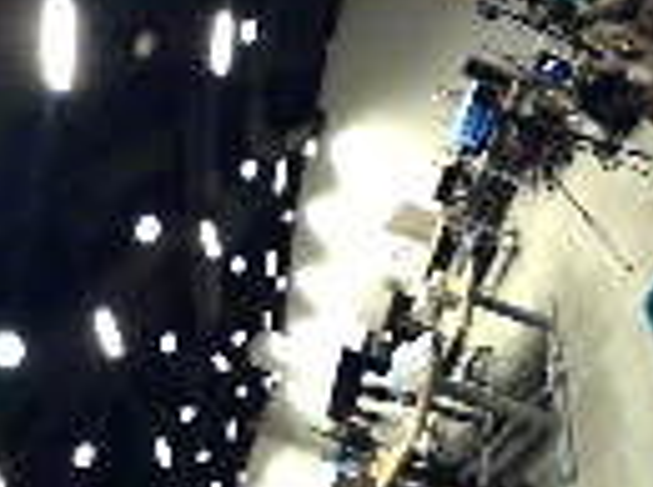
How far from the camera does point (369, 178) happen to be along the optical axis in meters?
6.30

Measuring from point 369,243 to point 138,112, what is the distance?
419.9 cm

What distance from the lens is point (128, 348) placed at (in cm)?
450.0

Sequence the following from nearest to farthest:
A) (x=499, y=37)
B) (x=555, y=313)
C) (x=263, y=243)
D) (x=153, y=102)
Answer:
(x=555, y=313) < (x=153, y=102) < (x=499, y=37) < (x=263, y=243)

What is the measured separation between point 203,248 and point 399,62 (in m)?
3.75

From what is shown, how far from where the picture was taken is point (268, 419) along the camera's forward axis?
785.3cm

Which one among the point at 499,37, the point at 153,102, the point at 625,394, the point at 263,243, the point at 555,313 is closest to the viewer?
the point at 625,394

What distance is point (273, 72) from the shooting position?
5.25 meters

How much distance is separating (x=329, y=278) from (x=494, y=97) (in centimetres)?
440.7

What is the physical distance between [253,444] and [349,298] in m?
3.77

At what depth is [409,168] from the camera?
231.08 inches

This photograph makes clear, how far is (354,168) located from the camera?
251.54 inches

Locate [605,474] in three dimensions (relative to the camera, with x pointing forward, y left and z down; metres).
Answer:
(1.087, -1.070, 0.960)

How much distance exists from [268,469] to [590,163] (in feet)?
24.87

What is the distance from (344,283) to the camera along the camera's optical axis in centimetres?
711.3

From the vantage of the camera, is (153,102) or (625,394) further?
(153,102)

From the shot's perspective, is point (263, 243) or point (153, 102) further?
point (263, 243)

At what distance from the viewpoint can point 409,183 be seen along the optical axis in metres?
5.95

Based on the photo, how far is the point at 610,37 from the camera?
96.6 centimetres

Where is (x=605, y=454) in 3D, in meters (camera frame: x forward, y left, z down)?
(1.141, -1.103, 0.896)

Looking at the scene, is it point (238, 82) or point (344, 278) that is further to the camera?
point (344, 278)

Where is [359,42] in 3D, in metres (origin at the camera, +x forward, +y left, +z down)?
(5.650, -0.331, -3.095)

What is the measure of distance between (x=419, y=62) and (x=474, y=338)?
3.98 metres
